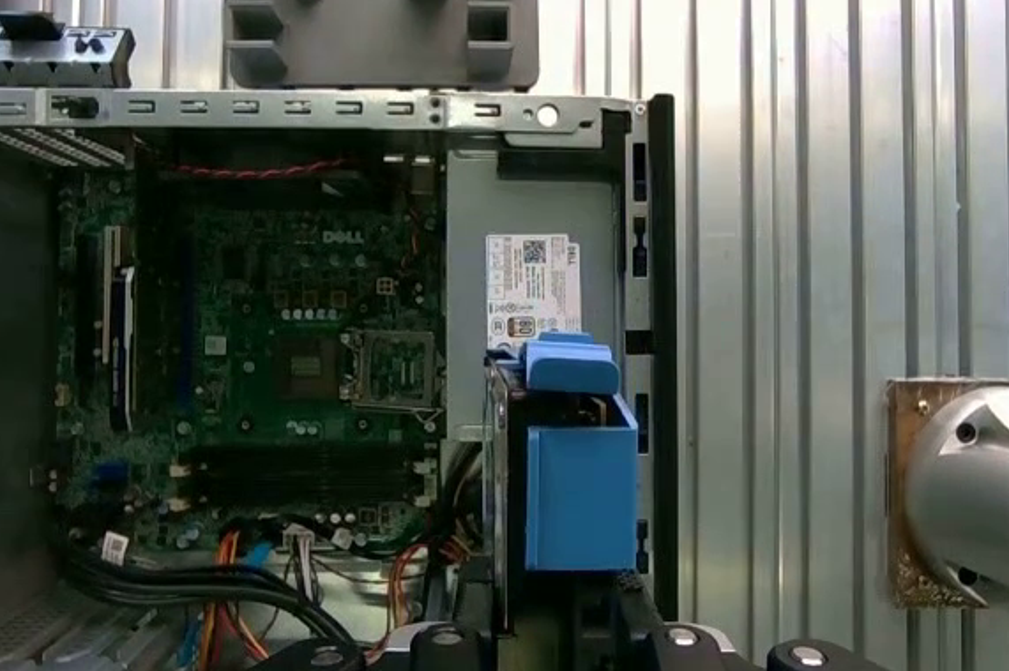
1. Check whether the square chip at (306, 362) measures more than 6 cm from side to side. Reply YES or NO.
NO
2. I want to know how far the square chip at (306, 362) is from the camera. (in cm)
44.7
